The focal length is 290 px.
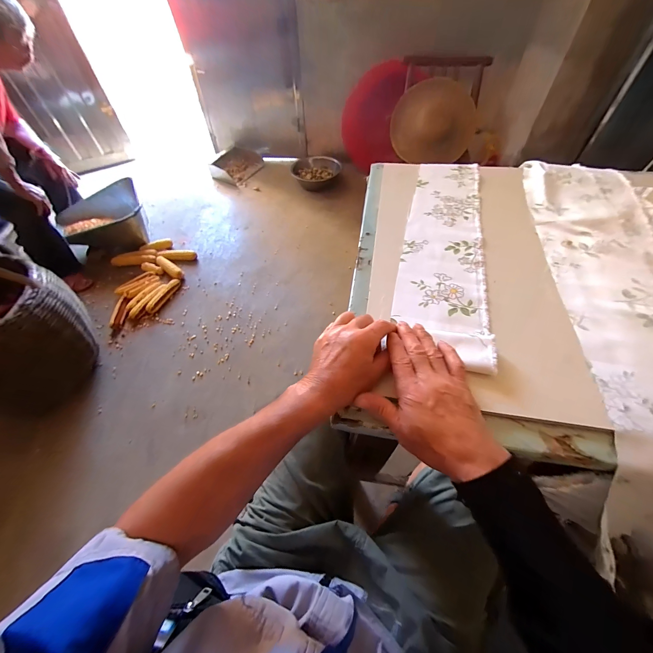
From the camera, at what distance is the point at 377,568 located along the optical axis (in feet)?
1.271

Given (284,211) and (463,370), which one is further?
(284,211)

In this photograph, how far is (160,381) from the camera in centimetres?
106.2

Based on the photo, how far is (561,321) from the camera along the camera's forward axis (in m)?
0.394

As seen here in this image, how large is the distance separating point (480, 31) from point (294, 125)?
1162 mm

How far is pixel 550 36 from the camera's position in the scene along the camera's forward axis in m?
1.455

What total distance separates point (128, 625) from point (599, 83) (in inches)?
83.11

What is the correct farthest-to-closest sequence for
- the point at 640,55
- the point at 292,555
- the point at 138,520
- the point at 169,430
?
the point at 640,55 > the point at 169,430 > the point at 292,555 > the point at 138,520

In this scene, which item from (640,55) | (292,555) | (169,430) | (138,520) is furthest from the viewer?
(640,55)

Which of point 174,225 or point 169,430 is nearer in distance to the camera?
point 169,430

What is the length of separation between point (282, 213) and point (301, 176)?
337 mm

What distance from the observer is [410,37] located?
1.731 m

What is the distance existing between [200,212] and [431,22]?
5.695ft

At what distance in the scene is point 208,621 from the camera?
0.263 metres

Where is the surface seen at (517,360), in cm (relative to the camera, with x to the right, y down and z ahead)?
(24.0, 4.3, 36.0)

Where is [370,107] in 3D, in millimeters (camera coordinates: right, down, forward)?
(242, -1194, 1560)

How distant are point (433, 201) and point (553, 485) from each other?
0.523m

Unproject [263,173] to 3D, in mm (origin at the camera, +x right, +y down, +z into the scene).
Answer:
(-412, -996, 1862)

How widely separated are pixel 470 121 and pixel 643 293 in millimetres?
1250

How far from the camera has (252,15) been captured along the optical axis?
147.1cm

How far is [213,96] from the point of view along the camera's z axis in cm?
165.3

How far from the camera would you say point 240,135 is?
1.841m
